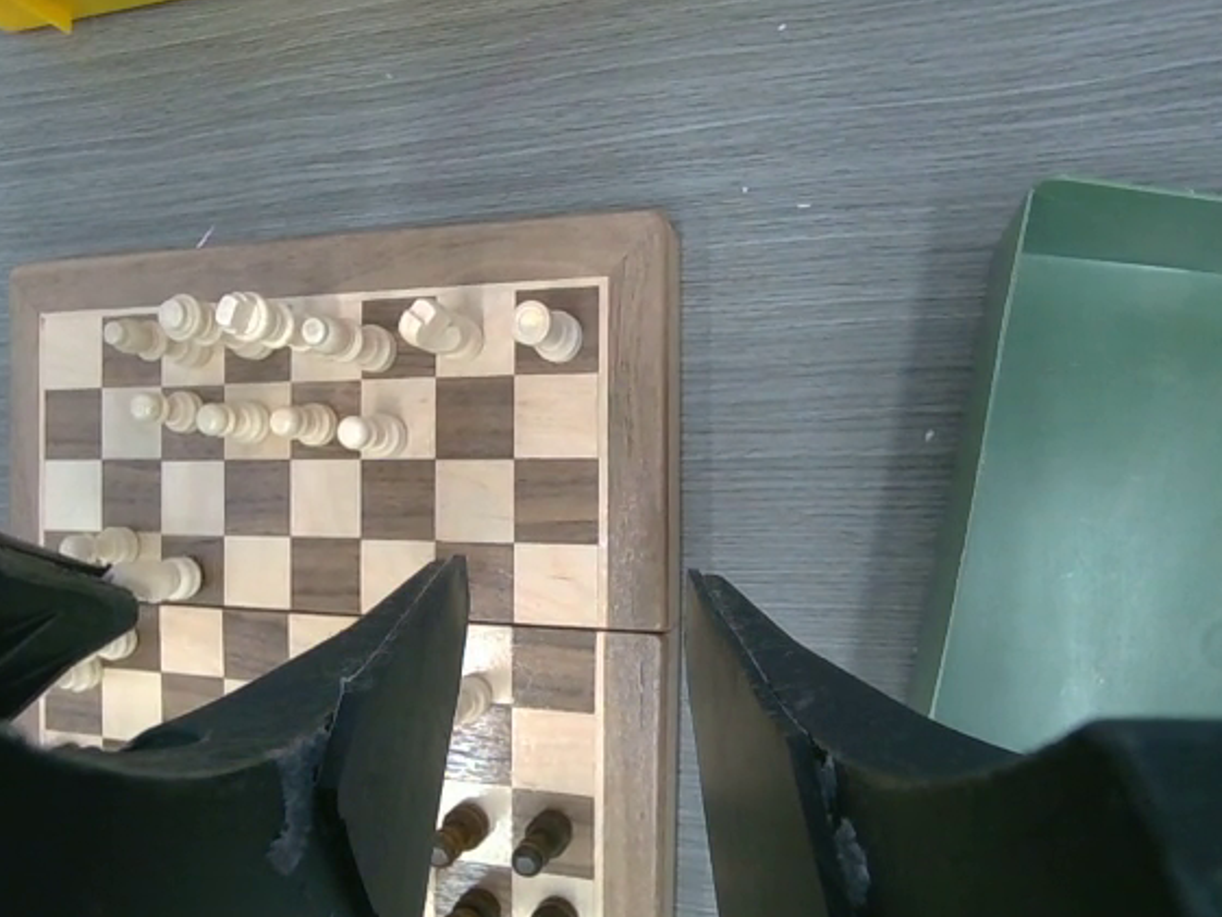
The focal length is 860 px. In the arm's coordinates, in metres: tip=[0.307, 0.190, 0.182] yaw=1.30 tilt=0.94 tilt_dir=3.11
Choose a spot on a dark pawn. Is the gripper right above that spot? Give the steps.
Dark pawn: pixel (547, 839)
Where the gripper would land: (721, 554)
Gap right in the image ≈ -0.053 m
Gap up in the image ≈ -0.096 m
Image right, in the arm's axes = (cos(yaw), sin(yaw)) = (cos(1.30), sin(1.30)) = (0.267, 0.964)
Image up, in the arm's axes = (-sin(yaw), cos(yaw)) = (-0.964, 0.267)
Move = gap right · image right + gap up · image up = -0.053 · (0.267, 0.964) + (-0.096) · (-0.964, 0.267) = (0.078, -0.077) m
Target = tip + move = (0.307, 0.190) + (0.078, -0.077) = (0.385, 0.113) m
Length of the move = √(0.078² + (-0.077)²) = 0.110 m
Lined up (within 0.02 m)? 0.110 ≥ 0.02, so no
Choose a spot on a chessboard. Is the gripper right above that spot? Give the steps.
Chessboard: pixel (536, 469)
Where the gripper would land: (721, 554)
Gap right in the image ≈ -0.060 m
Gap up in the image ≈ 0.030 m
Image right, in the arm's axes = (cos(yaw), sin(yaw)) = (cos(1.30), sin(1.30)) = (0.267, 0.964)
Image up, in the arm's axes = (-sin(yaw), cos(yaw)) = (-0.964, 0.267)
Move = gap right · image right + gap up · image up = -0.060 · (0.267, 0.964) + 0.030 · (-0.964, 0.267) = (-0.045, -0.050) m
Target = tip + move = (0.307, 0.190) + (-0.045, -0.050) = (0.262, 0.140) m
Length of the move = √((-0.045)² + (-0.050)²) = 0.067 m
Lined up (within 0.02 m)? 0.067 ≥ 0.02, so no
